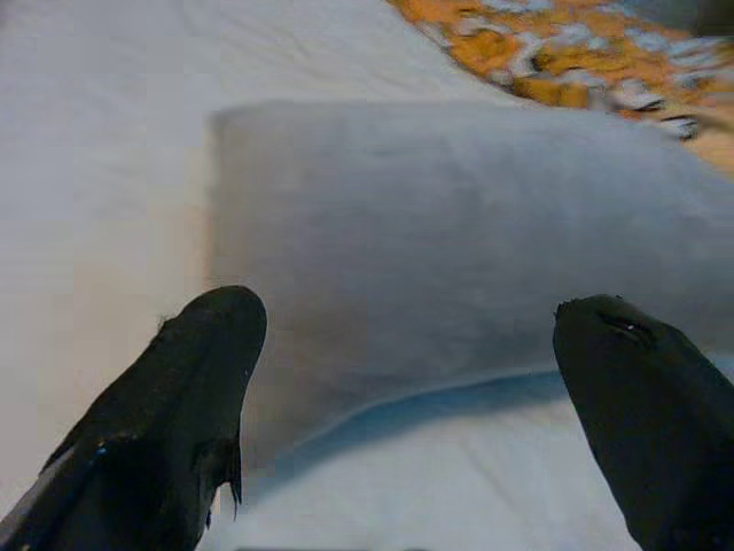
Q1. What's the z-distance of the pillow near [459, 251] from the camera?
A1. 22.7cm

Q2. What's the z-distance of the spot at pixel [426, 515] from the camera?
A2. 26.3cm

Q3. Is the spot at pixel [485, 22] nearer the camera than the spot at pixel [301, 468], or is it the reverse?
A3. The spot at pixel [301, 468]

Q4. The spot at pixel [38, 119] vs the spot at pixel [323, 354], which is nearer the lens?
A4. The spot at pixel [323, 354]

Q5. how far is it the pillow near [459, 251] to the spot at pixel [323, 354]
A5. 8.1cm

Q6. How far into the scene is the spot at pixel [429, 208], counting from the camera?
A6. 23.5cm

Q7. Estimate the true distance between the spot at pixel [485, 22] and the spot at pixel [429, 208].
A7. 88.3cm

